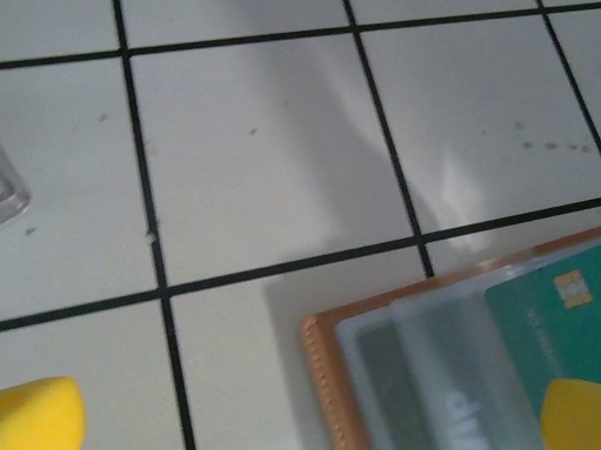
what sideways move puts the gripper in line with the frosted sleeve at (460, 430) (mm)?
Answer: Roughly 53 millimeters to the right for the frosted sleeve at (460, 430).
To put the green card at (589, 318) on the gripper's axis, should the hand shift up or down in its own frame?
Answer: In the gripper's frame, the vertical direction toward the green card at (589, 318) is down.
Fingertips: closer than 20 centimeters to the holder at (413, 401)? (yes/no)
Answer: yes
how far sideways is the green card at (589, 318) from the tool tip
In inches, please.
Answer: 4.3 inches to the right to line up with the green card at (589, 318).
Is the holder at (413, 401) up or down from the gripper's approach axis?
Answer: For pointing at the holder at (413, 401), the required vertical shift in the end effector's frame is down.
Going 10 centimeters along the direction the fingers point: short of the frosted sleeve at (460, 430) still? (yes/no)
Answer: no
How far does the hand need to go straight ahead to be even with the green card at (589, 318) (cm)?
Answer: It's 7.9 centimeters.
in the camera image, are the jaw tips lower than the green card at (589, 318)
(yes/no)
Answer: Yes.
